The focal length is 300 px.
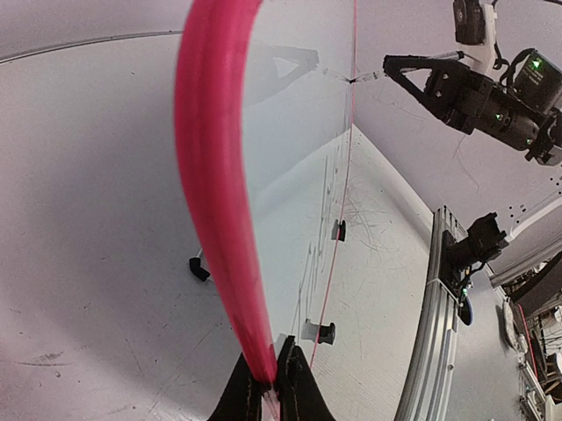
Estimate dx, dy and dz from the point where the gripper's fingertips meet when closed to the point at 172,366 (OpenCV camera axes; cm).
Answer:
(-8.6, 8.5, 12.5)

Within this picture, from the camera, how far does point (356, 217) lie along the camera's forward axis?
1.624ft

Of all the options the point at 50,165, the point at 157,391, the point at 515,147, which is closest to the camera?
the point at 157,391

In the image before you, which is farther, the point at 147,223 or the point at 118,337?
the point at 147,223

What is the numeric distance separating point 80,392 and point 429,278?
0.586m

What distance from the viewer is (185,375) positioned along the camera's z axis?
0.219 m

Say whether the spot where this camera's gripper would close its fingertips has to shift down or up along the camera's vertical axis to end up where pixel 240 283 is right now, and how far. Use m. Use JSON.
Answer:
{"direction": "up", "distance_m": 0.039}

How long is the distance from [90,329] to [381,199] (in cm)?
54.5

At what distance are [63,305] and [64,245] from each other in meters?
0.055

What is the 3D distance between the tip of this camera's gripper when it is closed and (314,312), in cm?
25.7

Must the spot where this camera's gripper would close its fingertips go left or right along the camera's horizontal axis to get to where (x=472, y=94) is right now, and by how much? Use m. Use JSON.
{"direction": "right", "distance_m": 0.193}

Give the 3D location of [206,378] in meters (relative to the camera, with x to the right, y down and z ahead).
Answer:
(-0.058, 0.152, 0.228)

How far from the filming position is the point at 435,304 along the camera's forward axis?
47.1cm

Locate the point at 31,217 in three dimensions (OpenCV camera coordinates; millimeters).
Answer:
(-221, 11, 211)

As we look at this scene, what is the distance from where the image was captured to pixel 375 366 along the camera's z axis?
33.4 centimetres

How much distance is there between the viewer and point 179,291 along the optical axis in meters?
0.262

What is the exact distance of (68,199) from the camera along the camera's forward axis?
24.3 centimetres

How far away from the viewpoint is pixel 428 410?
0.319 metres

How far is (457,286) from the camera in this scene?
1.764ft

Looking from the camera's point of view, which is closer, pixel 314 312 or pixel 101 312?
pixel 101 312

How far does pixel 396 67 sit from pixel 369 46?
47.2 cm

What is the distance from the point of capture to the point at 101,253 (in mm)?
238

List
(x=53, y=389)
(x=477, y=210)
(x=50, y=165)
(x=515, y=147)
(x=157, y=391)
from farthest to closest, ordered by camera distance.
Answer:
(x=477, y=210), (x=515, y=147), (x=50, y=165), (x=157, y=391), (x=53, y=389)

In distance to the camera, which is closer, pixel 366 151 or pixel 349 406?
pixel 349 406

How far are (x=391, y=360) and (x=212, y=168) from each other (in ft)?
1.374

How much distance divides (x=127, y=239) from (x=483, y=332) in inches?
29.17

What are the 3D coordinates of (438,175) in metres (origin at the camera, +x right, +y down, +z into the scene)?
(0.436, -0.077, 0.706)
